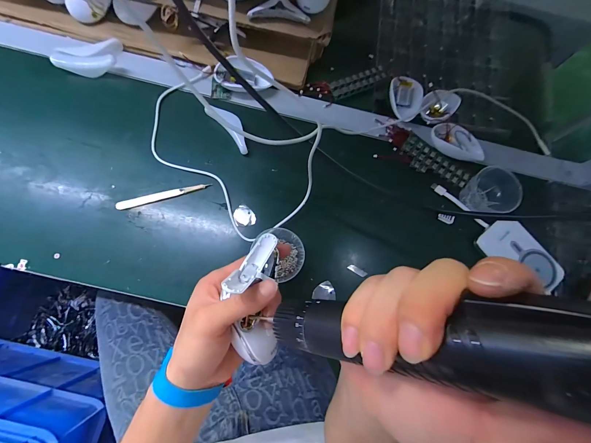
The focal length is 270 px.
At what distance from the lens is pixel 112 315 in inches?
21.14

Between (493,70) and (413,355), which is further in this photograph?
(493,70)

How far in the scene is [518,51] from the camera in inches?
18.90

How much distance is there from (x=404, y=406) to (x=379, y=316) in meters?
0.06

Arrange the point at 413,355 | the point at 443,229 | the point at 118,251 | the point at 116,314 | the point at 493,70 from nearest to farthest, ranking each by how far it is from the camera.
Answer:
1. the point at 413,355
2. the point at 118,251
3. the point at 443,229
4. the point at 493,70
5. the point at 116,314

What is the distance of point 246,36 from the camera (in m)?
0.42

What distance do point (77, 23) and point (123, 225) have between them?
1.084 feet

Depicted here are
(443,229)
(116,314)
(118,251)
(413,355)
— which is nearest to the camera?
(413,355)

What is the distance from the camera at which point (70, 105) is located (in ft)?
1.27

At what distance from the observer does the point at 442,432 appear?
0.13 m

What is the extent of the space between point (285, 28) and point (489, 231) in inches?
16.13

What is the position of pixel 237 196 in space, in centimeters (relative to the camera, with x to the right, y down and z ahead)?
(-8.4, -3.7, 39.3)

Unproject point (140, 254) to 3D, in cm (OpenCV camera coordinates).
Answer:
(-20.4, 4.3, 35.5)

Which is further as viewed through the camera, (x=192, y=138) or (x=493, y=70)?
(x=493, y=70)

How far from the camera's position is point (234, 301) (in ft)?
0.72

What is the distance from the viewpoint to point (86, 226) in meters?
0.36

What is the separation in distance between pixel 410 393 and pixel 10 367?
80.7cm

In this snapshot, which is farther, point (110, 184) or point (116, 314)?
point (116, 314)

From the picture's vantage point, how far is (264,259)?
25.1cm

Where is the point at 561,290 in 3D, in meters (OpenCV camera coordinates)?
(0.365, 0.094, 0.371)

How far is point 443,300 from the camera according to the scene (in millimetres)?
118

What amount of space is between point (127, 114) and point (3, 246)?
233mm

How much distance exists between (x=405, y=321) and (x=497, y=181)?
366mm
